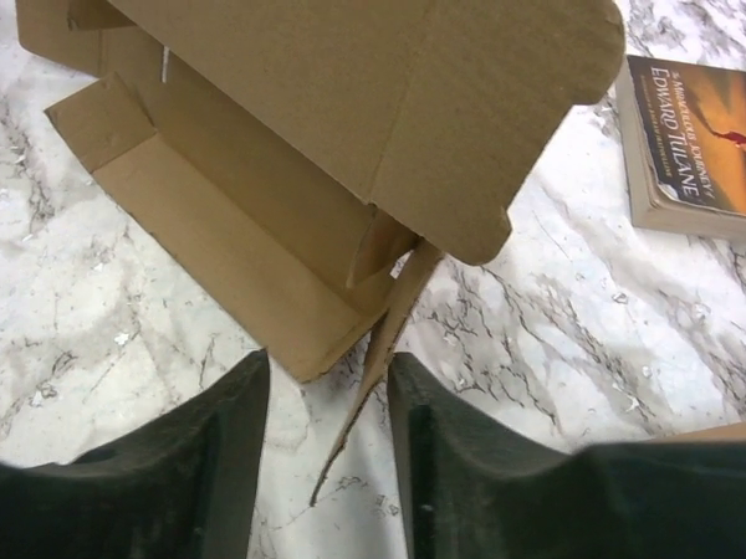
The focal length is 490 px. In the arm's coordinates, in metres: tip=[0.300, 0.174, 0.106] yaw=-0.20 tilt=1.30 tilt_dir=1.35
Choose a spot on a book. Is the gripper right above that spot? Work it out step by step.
Book: at (680, 111)
Where the gripper would land: (320, 418)
Gap right in the image ≈ 0.221 m
Gap up in the image ≈ 0.185 m
Image right, in the arm's axes = (cos(yaw), sin(yaw)) = (cos(-0.20), sin(-0.20)) = (0.980, -0.199)
Image up, in the arm's axes = (-sin(yaw), cos(yaw)) = (0.199, 0.980)
Move = gap right · image right + gap up · image up = 0.221 · (0.980, -0.199) + 0.185 · (0.199, 0.980) = (0.253, 0.137) m
Target = tip + move = (0.300, 0.174) + (0.253, 0.137) = (0.553, 0.311) m
Distance to move = √(0.253² + 0.137²) = 0.288 m
Lined up (within 0.02 m)? 0.288 ≥ 0.02, so no
